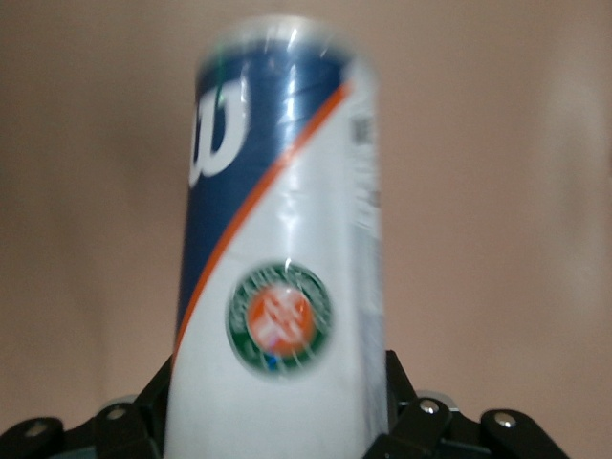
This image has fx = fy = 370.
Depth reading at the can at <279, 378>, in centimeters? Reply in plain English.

The depth of the can at <279, 378> is 10 cm.

